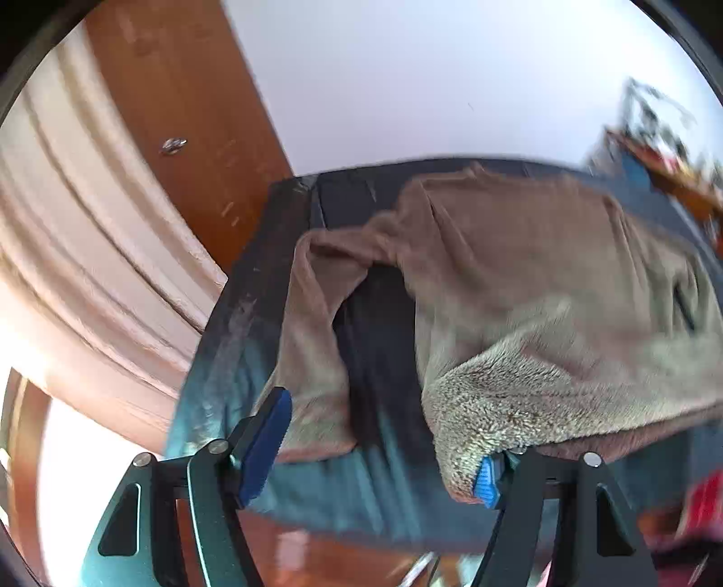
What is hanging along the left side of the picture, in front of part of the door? It is a light-coloured curtain hanging in folds.
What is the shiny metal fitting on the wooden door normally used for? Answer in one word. Opening
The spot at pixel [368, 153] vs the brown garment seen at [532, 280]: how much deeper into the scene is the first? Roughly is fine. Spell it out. one hundred twenty-eight centimetres
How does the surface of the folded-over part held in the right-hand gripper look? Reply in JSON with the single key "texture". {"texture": "fuzzy"}
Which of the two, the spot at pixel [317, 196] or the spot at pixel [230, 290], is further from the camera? the spot at pixel [317, 196]
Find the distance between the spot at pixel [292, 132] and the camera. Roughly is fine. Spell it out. one hundred fifty centimetres
